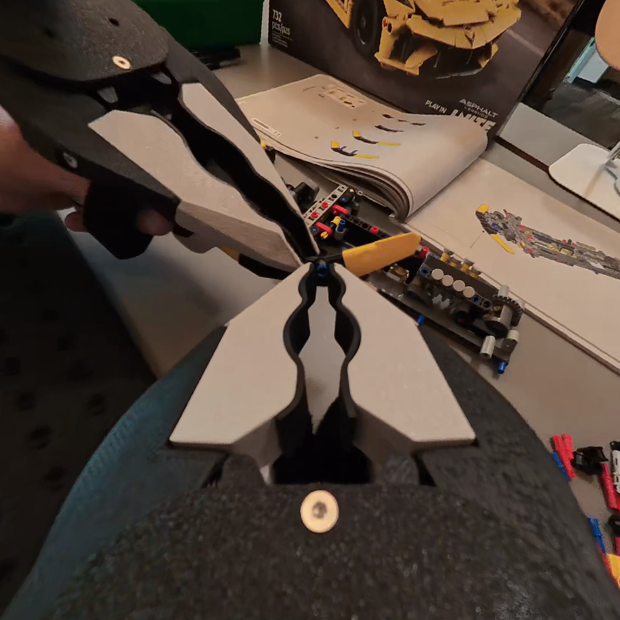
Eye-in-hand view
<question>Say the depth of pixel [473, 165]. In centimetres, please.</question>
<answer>Roughly 35.8cm.</answer>
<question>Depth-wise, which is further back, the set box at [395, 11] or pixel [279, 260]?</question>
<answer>Farther: the set box at [395, 11]</answer>
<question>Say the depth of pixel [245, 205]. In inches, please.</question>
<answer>I'd estimate 5.4in.</answer>
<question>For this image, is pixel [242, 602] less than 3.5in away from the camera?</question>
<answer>yes</answer>
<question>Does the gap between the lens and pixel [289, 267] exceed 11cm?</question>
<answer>yes</answer>
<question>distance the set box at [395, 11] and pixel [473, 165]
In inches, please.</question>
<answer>Straight line: 8.3in.</answer>
